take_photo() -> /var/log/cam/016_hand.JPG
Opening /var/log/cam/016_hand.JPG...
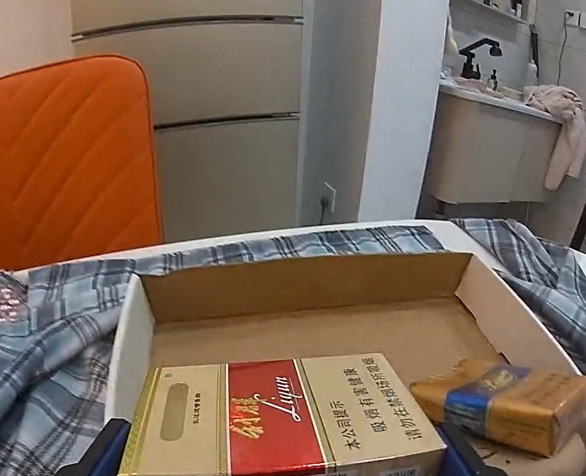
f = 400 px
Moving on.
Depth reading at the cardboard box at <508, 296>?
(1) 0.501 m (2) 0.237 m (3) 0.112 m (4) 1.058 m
2
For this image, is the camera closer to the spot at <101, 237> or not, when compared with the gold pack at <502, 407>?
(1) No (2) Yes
1
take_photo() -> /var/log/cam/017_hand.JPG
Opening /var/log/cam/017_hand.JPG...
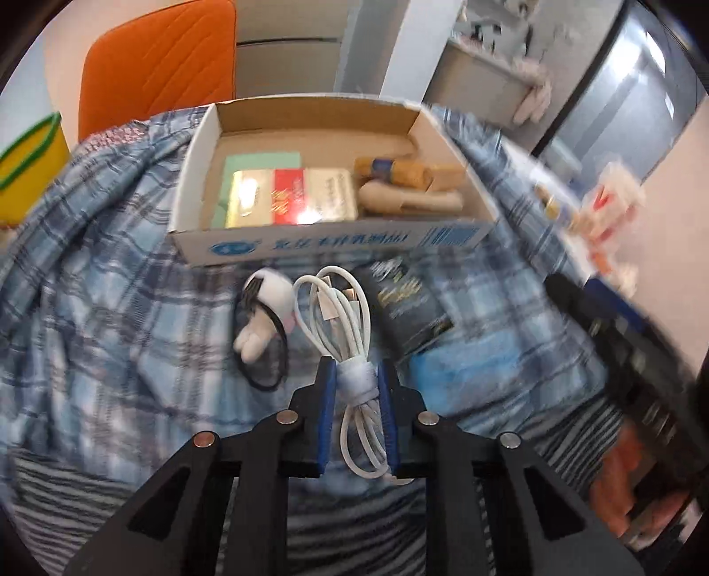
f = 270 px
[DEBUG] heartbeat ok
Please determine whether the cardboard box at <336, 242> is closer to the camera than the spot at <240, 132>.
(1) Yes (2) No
1
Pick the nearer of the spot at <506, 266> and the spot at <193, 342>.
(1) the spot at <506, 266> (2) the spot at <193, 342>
2
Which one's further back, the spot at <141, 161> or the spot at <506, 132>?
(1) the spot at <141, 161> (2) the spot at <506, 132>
2
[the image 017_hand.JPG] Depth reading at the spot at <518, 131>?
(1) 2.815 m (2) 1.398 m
2
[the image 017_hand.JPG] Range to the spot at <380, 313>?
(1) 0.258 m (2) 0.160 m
2
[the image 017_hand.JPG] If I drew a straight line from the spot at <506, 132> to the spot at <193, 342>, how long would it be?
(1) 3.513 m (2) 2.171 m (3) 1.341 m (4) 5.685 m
2
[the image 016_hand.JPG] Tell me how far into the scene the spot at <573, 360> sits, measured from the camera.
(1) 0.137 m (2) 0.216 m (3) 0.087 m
2
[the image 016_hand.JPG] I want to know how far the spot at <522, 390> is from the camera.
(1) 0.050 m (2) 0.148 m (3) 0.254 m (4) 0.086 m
2
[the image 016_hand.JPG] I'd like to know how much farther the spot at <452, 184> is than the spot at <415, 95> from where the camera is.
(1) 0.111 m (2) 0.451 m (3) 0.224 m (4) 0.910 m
3
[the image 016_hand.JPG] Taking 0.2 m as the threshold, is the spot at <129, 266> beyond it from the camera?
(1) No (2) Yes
2
